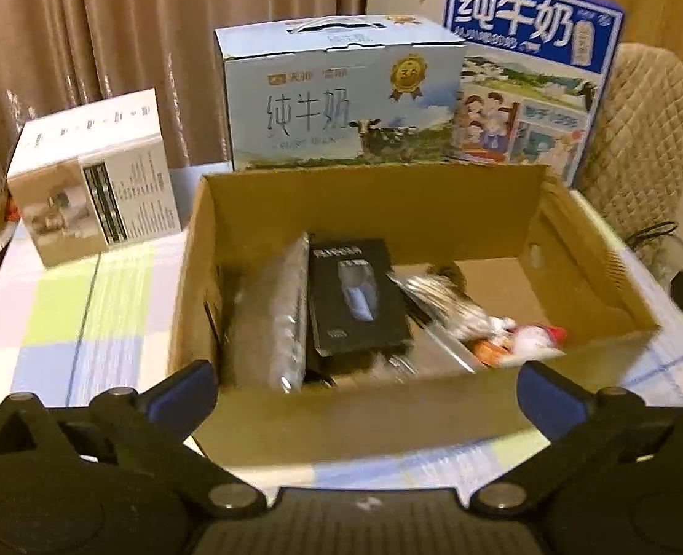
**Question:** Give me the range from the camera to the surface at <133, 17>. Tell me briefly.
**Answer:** Looking through the camera, the surface at <133, 17> is about 108.1 centimeters away.

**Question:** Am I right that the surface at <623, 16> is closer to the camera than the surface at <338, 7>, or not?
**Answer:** yes

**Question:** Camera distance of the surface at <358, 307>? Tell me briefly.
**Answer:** The surface at <358, 307> appears at a camera distance of 38.9 centimeters.

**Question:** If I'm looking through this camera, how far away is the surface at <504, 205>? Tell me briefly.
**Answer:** From the viewpoint of this photo, the surface at <504, 205> is 43.6 centimeters away.

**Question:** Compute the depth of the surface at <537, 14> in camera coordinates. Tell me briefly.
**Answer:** The distance between the lens and the surface at <537, 14> is 44.5 centimeters.

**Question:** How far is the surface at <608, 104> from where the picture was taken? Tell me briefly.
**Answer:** The estimated depth of the surface at <608, 104> from the camera is 62.7 centimeters.

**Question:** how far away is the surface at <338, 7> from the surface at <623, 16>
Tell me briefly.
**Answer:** The 3D distance between the surface at <623, 16> and the surface at <338, 7> comes to 98.5 centimeters.

